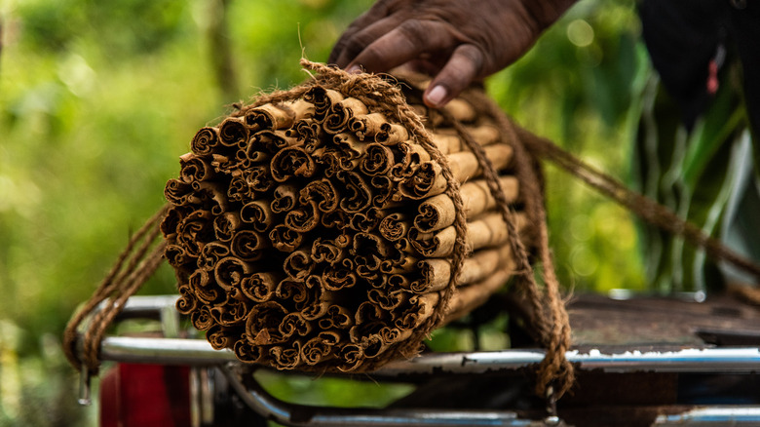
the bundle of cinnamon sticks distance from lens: 851 millimeters
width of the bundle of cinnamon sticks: 232 millimeters
